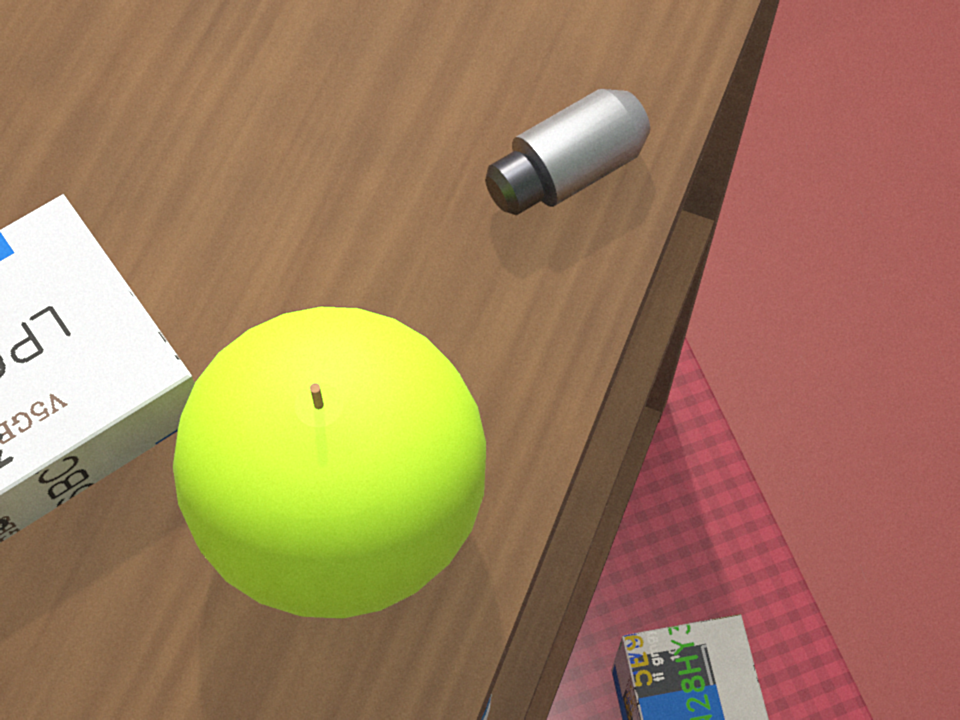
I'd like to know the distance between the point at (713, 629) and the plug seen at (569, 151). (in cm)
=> 44.2 cm
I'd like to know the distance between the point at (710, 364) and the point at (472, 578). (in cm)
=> 131.8 cm
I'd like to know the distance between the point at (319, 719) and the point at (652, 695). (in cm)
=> 44.1 cm
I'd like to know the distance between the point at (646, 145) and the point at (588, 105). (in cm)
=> 3.1 cm
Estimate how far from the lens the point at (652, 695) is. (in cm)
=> 82.9 cm
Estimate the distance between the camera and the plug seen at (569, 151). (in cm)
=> 46.6 cm
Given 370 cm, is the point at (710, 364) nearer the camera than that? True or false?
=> True
